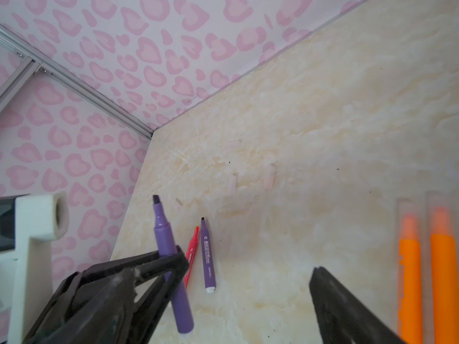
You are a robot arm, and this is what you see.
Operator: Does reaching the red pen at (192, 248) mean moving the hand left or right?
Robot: left
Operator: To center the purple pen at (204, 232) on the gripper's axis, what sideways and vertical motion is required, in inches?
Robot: 1 left, 7 down
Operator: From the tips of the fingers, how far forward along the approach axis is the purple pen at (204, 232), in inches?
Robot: 9
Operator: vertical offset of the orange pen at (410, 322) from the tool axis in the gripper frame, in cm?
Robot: 10 down
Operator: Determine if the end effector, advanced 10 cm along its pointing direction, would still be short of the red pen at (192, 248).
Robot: Yep
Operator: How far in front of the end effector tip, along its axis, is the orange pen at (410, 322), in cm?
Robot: 3
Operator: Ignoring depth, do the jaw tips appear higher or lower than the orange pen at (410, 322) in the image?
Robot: Higher
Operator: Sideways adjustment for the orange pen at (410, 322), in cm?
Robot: 16 right
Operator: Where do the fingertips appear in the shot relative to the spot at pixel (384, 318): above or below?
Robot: Above
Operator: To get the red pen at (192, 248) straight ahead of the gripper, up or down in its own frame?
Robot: down
